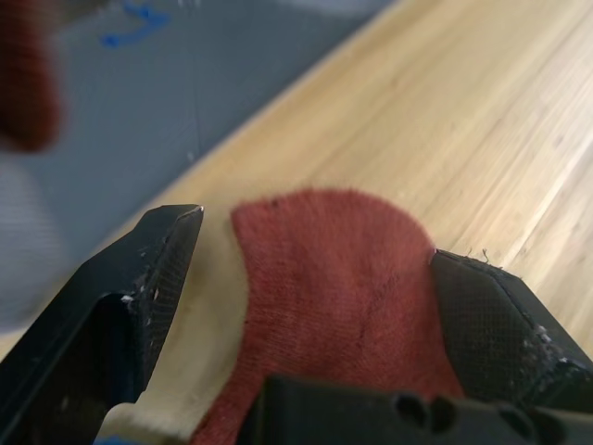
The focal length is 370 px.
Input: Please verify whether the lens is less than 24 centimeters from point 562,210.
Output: Yes.
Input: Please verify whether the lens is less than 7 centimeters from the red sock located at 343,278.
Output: No.
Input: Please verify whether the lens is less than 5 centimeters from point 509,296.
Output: No.
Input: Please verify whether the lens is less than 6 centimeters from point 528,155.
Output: No.
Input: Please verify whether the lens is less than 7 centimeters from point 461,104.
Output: No.
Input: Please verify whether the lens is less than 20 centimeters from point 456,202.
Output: Yes.
